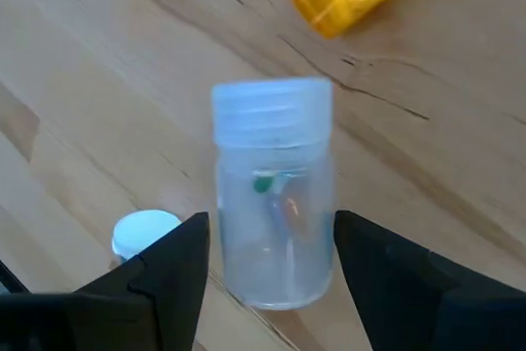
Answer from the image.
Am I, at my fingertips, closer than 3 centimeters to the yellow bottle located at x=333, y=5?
no

